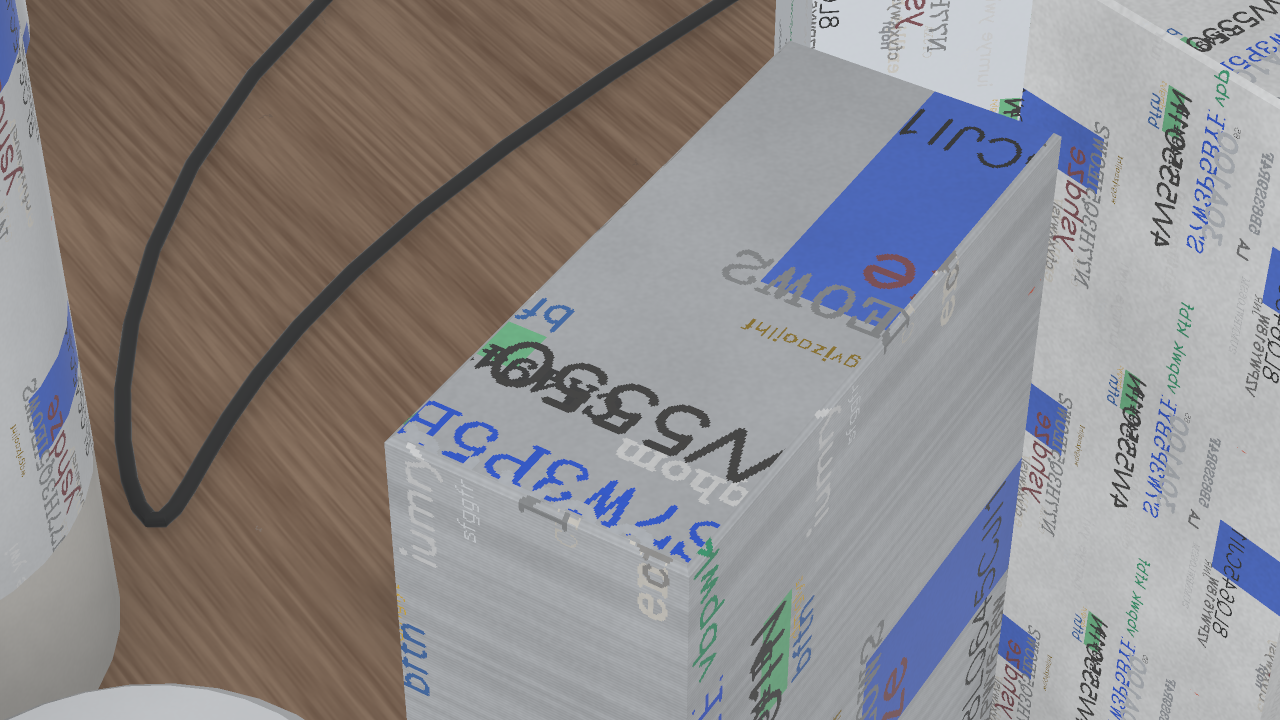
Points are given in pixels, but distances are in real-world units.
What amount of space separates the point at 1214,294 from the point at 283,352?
0.237 metres

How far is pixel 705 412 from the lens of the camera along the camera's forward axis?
1.036 feet

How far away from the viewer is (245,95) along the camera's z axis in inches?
25.28

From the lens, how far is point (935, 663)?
39.2cm

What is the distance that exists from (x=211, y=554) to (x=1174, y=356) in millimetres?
207

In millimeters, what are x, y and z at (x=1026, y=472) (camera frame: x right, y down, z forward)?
(61, 18, 449)

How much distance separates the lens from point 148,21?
668mm

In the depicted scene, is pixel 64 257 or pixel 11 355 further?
pixel 64 257

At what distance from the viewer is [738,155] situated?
35.1 centimetres

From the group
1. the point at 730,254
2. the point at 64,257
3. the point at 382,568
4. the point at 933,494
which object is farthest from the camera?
the point at 64,257

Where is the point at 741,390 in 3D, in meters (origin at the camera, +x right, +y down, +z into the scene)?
(0.011, 0.003, 0.319)

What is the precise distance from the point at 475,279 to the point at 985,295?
0.257 meters

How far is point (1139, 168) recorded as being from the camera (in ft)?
1.297

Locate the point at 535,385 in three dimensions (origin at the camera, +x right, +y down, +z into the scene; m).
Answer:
(-0.012, 0.003, 0.319)

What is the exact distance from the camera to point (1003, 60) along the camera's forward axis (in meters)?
0.524

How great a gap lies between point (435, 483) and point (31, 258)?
158 mm

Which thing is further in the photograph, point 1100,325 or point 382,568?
point 382,568

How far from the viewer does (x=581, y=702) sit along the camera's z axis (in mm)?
322

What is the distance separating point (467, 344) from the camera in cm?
58.1

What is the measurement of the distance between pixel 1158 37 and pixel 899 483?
3.03 inches

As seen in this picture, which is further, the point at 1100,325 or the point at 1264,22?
the point at 1100,325

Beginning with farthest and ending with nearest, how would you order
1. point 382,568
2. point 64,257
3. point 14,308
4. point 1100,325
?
point 64,257 > point 382,568 > point 14,308 > point 1100,325

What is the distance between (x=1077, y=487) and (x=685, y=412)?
0.140 meters
